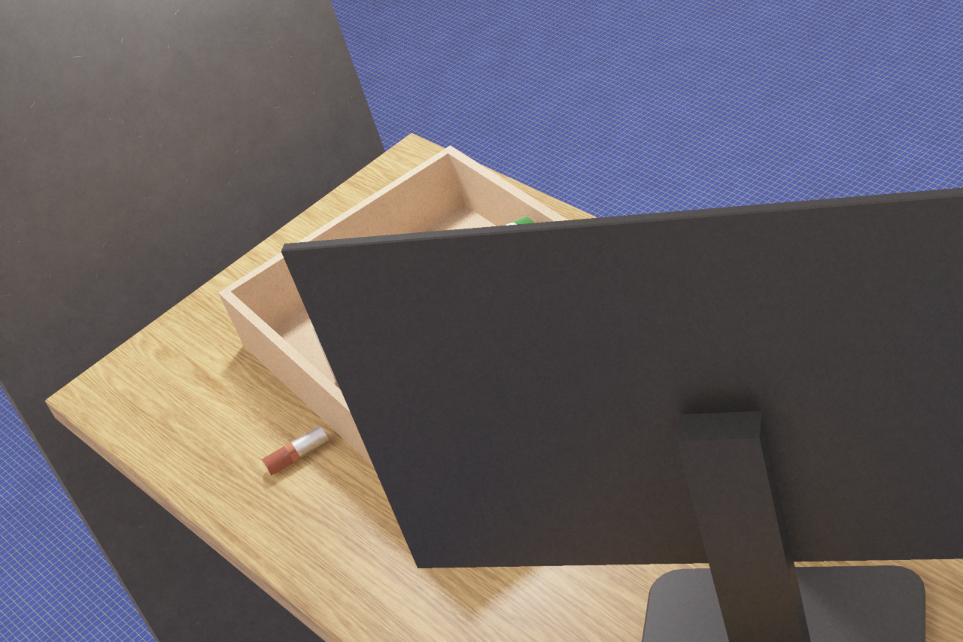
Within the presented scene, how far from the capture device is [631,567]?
1.43m

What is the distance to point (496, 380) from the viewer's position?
3.803ft

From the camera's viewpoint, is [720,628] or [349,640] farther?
[349,640]

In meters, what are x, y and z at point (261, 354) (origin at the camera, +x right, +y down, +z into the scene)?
(-0.225, 0.034, 1.734)

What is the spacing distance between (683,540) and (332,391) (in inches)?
17.85

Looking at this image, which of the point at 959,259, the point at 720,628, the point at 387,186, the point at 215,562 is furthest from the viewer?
the point at 215,562

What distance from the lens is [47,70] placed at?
1776mm

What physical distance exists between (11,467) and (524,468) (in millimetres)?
2036

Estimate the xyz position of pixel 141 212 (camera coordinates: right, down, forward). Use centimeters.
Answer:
(-38.4, -12.3, 191.8)

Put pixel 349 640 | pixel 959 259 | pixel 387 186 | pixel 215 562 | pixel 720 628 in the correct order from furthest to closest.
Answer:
pixel 215 562
pixel 387 186
pixel 349 640
pixel 720 628
pixel 959 259

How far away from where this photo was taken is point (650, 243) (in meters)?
1.05

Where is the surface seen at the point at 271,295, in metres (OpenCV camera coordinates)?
(-0.218, -0.026, 1.768)

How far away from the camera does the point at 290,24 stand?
195.9 centimetres

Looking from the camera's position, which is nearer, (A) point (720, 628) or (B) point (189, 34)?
(A) point (720, 628)

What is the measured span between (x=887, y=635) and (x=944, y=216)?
43.0 centimetres

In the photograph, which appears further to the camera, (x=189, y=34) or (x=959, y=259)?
(x=189, y=34)

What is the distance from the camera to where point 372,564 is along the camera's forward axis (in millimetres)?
1505

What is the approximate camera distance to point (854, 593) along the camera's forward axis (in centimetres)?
133.5

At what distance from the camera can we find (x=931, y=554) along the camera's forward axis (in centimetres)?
119.7

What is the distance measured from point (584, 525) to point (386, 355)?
207 millimetres

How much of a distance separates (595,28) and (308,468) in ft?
7.25

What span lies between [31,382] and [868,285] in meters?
1.14

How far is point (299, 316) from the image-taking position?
1794 mm
